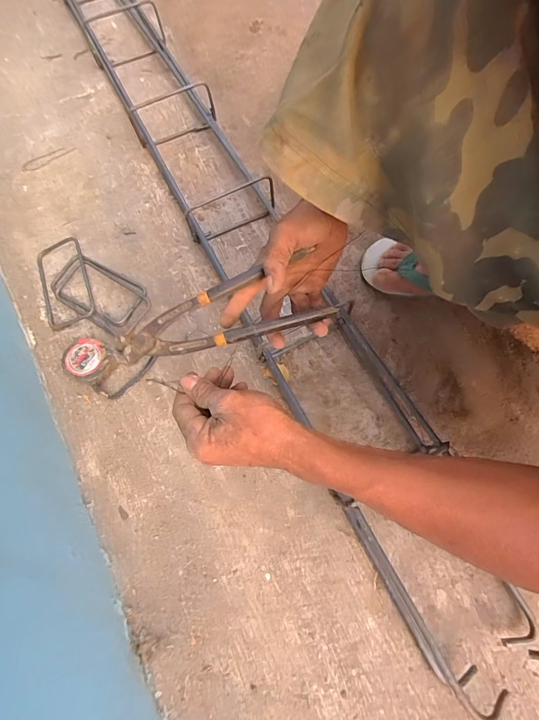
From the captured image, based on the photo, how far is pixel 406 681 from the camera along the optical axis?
417 mm

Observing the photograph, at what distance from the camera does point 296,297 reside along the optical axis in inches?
14.72

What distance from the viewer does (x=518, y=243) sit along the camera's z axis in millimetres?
247

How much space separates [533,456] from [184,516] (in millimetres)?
475

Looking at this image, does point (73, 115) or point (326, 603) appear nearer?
point (326, 603)

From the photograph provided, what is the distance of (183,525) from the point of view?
0.470 m

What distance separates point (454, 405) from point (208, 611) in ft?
1.392

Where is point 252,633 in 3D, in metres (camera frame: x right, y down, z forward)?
(-0.021, 0.332, 0.429)

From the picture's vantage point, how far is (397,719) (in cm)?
40.6

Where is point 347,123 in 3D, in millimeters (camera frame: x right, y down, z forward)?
(47, -141, 211)

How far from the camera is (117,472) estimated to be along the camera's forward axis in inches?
19.38

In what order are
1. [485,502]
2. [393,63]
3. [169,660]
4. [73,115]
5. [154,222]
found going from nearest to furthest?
[393,63] → [485,502] → [169,660] → [154,222] → [73,115]

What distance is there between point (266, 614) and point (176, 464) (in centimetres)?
21.8

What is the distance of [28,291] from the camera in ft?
1.913

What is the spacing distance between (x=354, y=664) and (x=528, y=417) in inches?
15.35

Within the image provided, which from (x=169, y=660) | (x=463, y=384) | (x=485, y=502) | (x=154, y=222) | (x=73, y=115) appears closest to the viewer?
(x=485, y=502)

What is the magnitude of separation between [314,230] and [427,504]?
245 millimetres

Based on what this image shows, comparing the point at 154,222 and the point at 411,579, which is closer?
the point at 411,579

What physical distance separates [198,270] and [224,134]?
0.317 meters

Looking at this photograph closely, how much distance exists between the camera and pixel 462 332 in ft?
1.757

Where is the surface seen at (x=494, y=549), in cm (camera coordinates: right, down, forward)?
(14.6, 12.3, 22.8)

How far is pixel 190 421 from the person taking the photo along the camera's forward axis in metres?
0.299

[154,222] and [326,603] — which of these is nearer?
[326,603]
